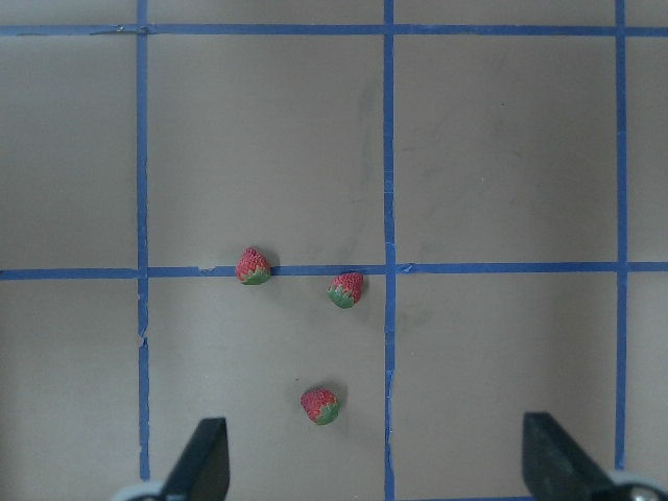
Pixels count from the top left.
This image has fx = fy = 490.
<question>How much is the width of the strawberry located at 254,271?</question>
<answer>Around 1.3in</answer>
